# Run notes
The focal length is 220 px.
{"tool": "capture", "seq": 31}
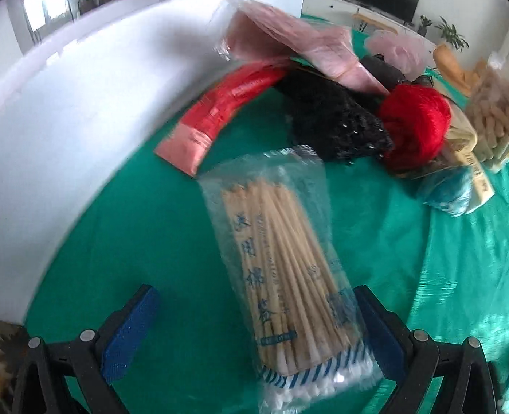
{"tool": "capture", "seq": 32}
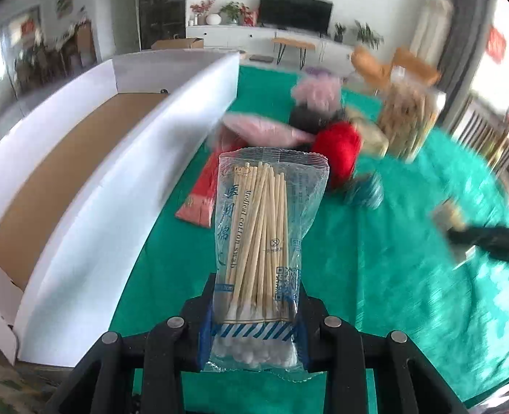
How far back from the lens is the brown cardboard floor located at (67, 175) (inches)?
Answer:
Close to 9.9 inches.
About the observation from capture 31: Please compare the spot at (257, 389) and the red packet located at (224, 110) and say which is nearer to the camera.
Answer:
Closer: the spot at (257, 389)
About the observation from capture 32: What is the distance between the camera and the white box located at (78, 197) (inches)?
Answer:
Estimated at 5.2 inches.
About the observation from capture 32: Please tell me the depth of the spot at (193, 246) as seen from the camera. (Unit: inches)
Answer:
Around 8.6 inches.
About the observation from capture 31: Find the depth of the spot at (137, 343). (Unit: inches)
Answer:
3.0 inches.
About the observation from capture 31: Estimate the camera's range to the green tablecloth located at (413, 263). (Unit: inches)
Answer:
Approximately 4.7 inches.
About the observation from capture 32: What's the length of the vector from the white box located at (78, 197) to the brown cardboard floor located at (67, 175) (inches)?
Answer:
approx 7.8 inches
